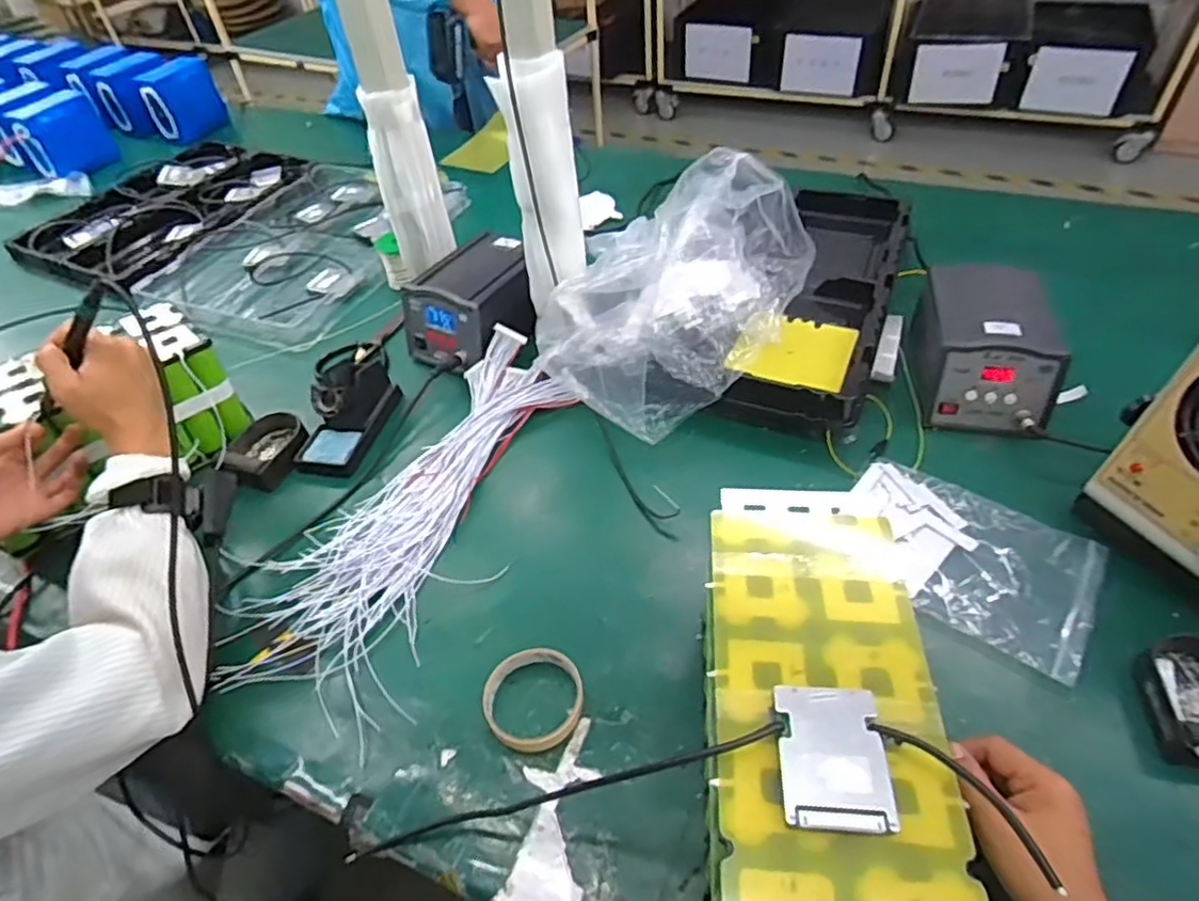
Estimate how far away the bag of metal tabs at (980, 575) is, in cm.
66.4
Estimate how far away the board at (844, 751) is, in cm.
40.3
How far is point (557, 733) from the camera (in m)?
0.566
